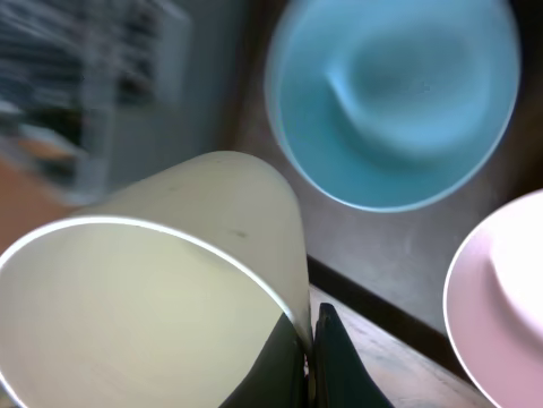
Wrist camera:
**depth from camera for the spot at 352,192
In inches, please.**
~8.2 inches

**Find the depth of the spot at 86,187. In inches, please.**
~10.1 inches

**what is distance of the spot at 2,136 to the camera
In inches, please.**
~11.7 inches

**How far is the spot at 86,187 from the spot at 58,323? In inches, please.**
~6.9 inches

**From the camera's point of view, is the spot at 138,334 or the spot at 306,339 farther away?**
The spot at 138,334

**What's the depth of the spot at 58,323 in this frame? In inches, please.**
~3.9 inches

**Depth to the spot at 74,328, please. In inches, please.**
~4.1 inches

